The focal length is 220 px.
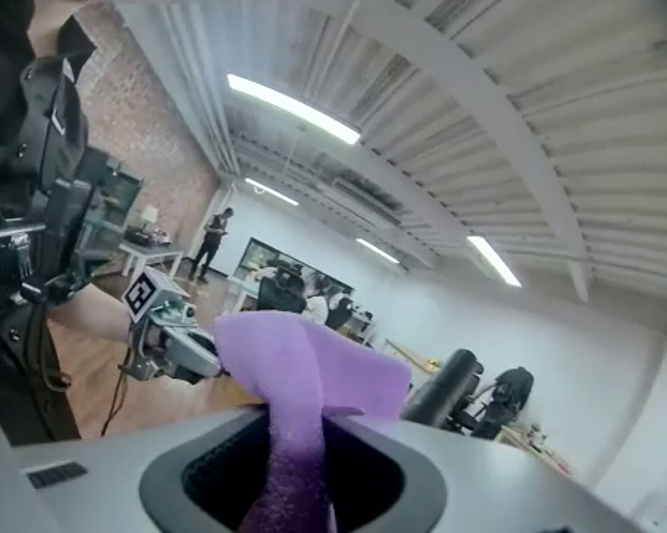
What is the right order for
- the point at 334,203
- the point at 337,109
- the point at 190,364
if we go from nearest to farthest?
the point at 190,364
the point at 337,109
the point at 334,203

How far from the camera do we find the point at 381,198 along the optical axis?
12.274 feet

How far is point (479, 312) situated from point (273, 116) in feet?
14.193

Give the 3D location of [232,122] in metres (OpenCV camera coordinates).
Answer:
(-1.462, -2.285, 2.949)

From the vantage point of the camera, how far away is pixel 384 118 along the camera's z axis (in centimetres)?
203.1

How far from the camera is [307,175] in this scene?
12.572 ft

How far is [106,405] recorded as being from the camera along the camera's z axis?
2.455 ft

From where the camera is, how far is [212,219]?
13.471ft

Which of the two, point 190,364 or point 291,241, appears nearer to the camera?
point 190,364

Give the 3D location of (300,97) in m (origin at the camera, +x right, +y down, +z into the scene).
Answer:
(-0.282, -1.767, 2.038)

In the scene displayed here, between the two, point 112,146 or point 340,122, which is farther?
point 340,122

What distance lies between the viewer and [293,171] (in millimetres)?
3875

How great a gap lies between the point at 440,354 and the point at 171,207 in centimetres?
532.0

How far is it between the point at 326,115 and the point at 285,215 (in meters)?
2.777

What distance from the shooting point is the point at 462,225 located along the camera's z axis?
317.7cm

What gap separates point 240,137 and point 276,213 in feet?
5.659

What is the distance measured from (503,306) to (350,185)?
3.202m

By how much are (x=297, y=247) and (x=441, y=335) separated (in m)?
3.433

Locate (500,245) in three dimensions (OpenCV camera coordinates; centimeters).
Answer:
(247.4, -35.5, 299.6)

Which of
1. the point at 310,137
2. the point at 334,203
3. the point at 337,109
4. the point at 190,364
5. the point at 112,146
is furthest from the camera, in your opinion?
the point at 334,203

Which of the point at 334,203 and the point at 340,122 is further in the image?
the point at 334,203

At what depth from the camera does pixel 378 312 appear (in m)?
5.242

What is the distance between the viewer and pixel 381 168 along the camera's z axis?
278.2cm
